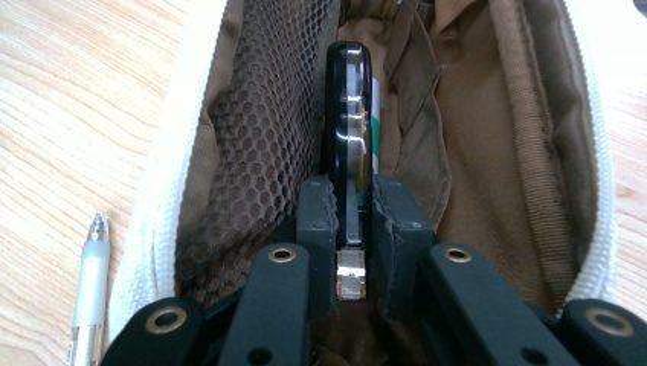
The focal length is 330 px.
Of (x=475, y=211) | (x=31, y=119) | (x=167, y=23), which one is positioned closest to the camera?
(x=475, y=211)

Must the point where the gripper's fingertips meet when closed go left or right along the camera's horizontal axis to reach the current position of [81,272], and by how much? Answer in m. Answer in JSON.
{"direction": "left", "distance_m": 0.120}

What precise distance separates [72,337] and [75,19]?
21.9 centimetres

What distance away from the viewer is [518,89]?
82mm

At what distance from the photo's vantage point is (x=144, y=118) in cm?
19.8

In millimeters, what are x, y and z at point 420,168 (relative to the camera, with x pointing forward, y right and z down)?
(121, 36, -5)

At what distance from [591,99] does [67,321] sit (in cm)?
20.7

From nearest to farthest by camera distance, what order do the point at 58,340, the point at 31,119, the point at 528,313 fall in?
the point at 528,313
the point at 58,340
the point at 31,119

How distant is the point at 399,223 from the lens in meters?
0.07

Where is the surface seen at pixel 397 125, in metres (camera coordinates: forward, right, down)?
(0.179, 0.040, -0.031)

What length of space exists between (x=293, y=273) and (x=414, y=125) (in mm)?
106

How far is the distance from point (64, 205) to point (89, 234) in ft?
0.10

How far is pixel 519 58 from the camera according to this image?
3.31 inches

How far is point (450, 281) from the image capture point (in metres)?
0.06

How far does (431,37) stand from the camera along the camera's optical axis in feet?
0.44

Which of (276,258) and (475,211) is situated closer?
(276,258)

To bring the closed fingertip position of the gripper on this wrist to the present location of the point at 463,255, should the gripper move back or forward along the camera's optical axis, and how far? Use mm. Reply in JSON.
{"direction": "back", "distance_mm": 42}

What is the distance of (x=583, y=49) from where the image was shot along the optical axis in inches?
2.73

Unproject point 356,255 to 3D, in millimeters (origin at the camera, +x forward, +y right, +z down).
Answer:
(89, 9, 20)

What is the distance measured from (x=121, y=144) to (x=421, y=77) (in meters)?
0.17

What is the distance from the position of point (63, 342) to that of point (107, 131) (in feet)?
0.37

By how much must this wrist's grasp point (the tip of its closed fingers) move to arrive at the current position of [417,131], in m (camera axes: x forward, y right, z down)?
(0.024, 0.030, -0.027)

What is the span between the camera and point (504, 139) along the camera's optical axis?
0.279ft

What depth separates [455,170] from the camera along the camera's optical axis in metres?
0.11

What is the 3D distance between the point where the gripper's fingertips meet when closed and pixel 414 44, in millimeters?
88

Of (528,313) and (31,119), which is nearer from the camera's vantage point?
(528,313)

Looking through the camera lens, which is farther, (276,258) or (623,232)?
(623,232)
